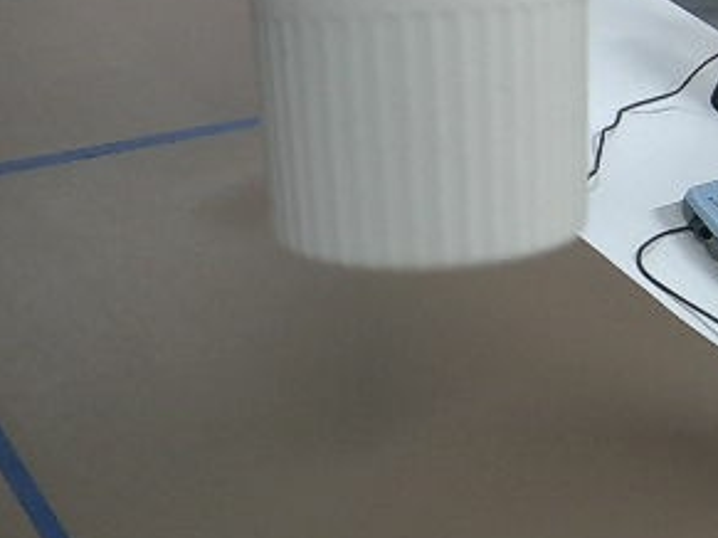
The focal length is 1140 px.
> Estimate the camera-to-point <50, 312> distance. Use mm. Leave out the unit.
565
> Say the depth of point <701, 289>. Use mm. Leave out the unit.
923
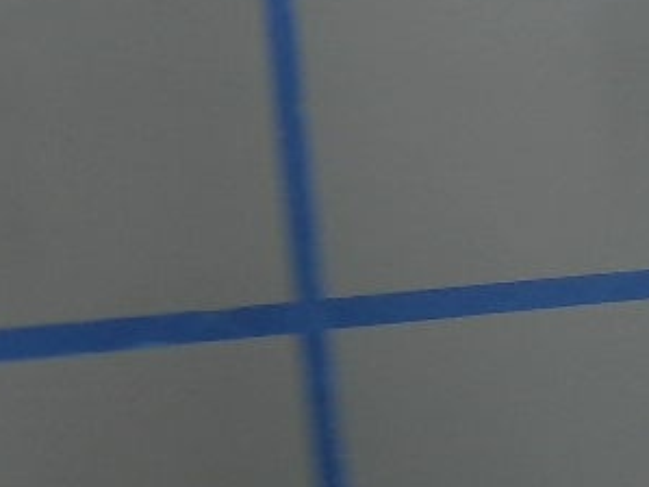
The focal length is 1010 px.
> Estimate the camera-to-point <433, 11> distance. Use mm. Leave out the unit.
336
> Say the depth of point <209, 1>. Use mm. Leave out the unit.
326
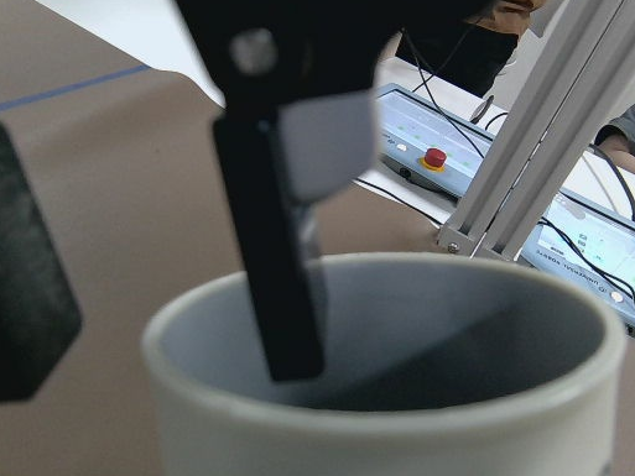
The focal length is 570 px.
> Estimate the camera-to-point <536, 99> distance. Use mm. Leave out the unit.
414
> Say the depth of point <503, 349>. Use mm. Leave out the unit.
131
